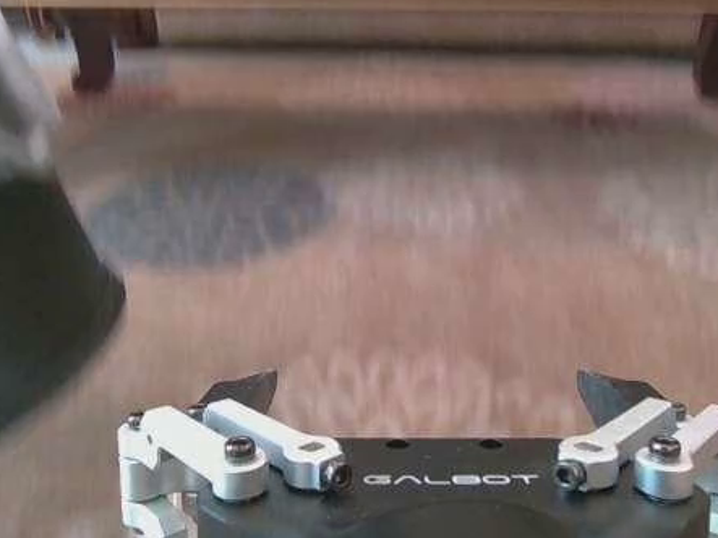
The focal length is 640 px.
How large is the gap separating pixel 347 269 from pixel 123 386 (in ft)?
0.99

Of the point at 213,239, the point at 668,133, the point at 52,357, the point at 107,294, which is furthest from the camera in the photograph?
the point at 668,133

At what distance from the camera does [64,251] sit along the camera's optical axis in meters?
0.41

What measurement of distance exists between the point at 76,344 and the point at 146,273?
415 mm

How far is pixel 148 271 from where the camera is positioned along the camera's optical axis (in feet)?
2.70

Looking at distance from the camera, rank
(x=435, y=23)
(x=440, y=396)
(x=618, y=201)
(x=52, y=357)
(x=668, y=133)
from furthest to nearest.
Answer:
(x=435, y=23) > (x=668, y=133) > (x=618, y=201) > (x=440, y=396) > (x=52, y=357)

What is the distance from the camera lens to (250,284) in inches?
31.05

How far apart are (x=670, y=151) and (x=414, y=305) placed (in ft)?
2.40

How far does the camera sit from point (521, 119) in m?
1.36

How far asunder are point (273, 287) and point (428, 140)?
1.943 feet

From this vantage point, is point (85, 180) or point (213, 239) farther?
point (85, 180)

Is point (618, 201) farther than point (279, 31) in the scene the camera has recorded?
No

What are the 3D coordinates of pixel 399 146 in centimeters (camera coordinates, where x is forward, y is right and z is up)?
(120.8, 7.9, 23.6)

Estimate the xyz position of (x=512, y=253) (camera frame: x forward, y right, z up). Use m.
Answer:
(0.838, 0.206, 0.021)

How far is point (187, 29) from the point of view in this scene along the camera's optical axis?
194.6 centimetres

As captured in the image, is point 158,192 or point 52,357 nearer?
point 52,357

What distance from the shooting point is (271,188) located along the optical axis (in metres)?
1.04

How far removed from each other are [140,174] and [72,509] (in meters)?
0.71

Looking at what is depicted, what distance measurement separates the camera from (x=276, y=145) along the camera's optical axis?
1228mm

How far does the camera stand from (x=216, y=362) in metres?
0.66

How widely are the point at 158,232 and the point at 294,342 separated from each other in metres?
0.34

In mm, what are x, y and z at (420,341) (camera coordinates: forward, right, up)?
(679, 66, -76)

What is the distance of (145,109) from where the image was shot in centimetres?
144.7
